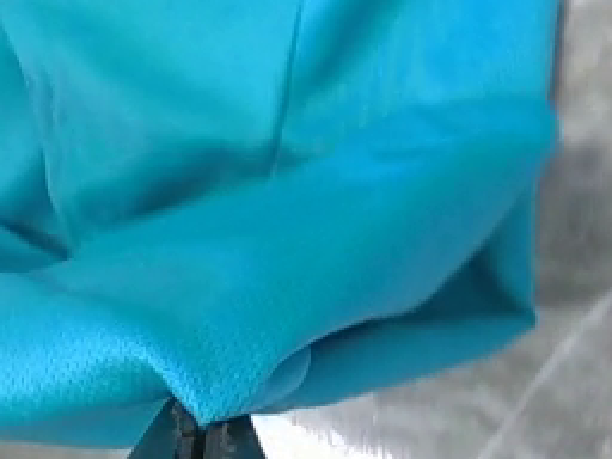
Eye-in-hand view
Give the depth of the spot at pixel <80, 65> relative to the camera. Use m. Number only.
0.337
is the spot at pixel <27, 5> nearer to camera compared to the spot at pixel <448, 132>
No
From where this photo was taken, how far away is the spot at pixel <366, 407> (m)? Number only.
0.319
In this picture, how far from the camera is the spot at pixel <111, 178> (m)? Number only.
0.324
